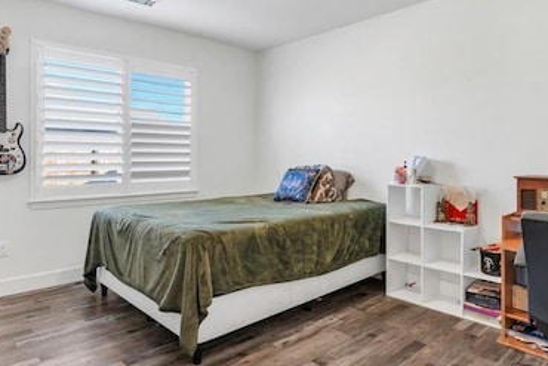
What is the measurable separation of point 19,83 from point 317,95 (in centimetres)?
283

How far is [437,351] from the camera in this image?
250 cm

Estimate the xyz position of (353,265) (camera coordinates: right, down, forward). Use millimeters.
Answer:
(686, 691, 3421)

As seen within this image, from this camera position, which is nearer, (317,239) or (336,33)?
(317,239)

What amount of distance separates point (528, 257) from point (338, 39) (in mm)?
3022

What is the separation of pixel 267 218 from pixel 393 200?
121cm

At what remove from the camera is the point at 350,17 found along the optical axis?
3783 mm

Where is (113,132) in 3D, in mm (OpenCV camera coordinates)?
(-1571, -514, 4012)

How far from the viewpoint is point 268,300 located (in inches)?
109

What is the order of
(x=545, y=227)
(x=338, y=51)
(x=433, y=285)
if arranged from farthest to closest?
1. (x=338, y=51)
2. (x=433, y=285)
3. (x=545, y=227)

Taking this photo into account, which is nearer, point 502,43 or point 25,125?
point 502,43

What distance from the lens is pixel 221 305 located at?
2.52m

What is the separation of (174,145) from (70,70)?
1241mm

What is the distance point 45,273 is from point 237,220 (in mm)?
2048

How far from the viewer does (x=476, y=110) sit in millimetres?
3080

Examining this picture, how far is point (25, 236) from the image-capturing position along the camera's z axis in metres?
3.65

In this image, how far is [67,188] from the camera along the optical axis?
3.82 meters

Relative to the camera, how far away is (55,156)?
3720mm

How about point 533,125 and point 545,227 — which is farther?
point 533,125

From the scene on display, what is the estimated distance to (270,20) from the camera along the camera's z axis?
391cm

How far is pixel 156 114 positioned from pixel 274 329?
2.58 metres

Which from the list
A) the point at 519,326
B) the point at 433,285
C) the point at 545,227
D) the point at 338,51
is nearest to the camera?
the point at 545,227

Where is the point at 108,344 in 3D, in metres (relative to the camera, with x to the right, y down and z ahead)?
(-1.03, 1.00, 2.69)
